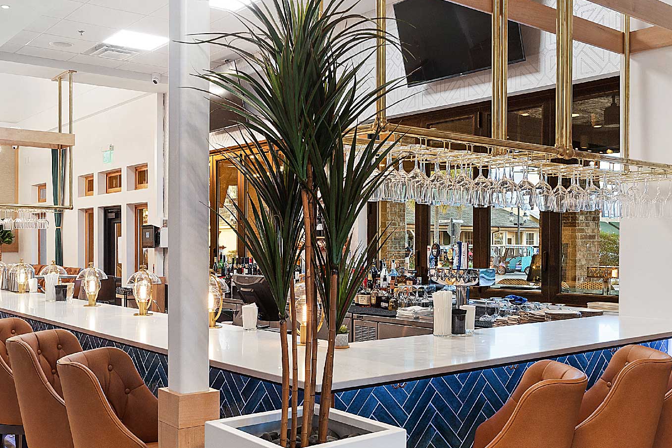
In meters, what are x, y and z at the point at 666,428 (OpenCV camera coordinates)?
(1.36, 0.84, 2.98)

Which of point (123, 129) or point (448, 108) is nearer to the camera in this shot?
point (448, 108)

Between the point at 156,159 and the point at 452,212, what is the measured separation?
5992 mm

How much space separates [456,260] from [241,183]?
4.84 metres

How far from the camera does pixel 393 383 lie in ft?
9.19

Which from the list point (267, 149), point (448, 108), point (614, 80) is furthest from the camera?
point (448, 108)

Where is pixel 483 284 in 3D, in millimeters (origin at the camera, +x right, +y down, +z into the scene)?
(1322, 551, 6544)

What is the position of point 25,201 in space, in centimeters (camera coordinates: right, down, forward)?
(-686, -48, 1609)

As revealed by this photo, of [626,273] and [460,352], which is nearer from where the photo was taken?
[460,352]

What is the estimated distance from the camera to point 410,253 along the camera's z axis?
759 cm

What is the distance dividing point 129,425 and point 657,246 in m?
3.50

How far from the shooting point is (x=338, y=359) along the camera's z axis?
2.95 metres

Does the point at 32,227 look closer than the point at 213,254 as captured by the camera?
No

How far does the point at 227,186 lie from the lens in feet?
35.2

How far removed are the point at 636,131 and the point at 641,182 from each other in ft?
1.82

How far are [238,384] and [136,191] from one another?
9.65 metres

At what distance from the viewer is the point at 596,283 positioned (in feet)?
19.1

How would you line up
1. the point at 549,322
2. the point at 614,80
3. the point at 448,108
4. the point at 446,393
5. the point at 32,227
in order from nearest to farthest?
the point at 446,393 → the point at 549,322 → the point at 614,80 → the point at 448,108 → the point at 32,227

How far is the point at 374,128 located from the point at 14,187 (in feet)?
50.0

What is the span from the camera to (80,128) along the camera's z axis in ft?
47.8

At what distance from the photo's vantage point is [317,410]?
8.28 ft

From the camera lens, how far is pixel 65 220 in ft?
48.5

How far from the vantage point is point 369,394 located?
2.82 meters
